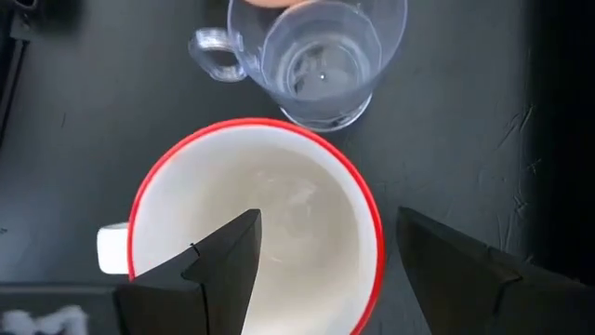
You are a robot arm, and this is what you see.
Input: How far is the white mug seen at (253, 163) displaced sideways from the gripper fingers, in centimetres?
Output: 2.9 centimetres left
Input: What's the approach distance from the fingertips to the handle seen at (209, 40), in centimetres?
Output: 4.7 centimetres
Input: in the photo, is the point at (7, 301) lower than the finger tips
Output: yes
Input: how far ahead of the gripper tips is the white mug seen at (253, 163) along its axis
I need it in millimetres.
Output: 18 millimetres
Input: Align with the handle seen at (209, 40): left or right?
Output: left
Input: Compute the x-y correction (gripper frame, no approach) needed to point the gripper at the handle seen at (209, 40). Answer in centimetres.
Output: 5.0 centimetres left, then 6.2 centimetres up
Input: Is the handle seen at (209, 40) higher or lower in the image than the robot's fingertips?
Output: higher
